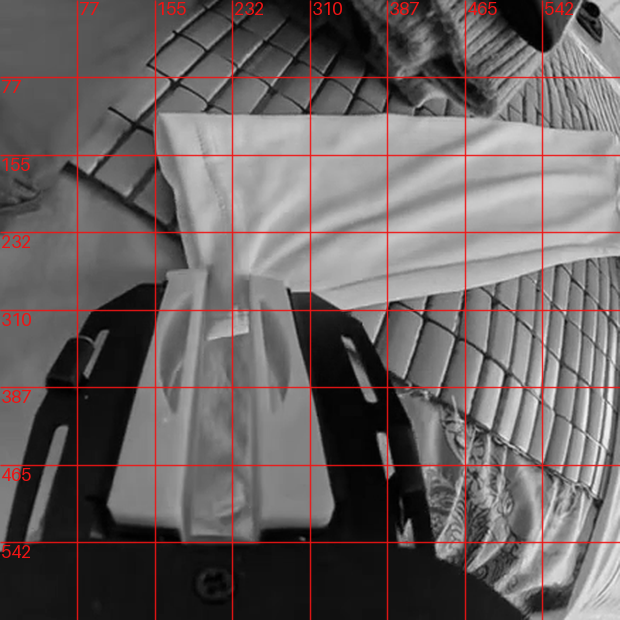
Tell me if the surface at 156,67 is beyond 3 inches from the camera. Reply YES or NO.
YES
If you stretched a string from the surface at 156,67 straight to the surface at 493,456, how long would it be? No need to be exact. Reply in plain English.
I get 13 inches.
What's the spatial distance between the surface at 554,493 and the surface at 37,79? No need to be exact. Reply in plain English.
My estimate is 17 inches.
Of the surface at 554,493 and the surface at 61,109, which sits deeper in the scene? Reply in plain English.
Farther: the surface at 554,493
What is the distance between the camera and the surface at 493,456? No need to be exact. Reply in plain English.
Approximately 10 inches.
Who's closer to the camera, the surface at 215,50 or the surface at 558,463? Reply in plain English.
It's the surface at 215,50.
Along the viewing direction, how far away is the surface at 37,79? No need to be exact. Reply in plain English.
The camera is 6 inches from the surface at 37,79.
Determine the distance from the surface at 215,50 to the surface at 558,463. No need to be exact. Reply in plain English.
Close to 15 inches.
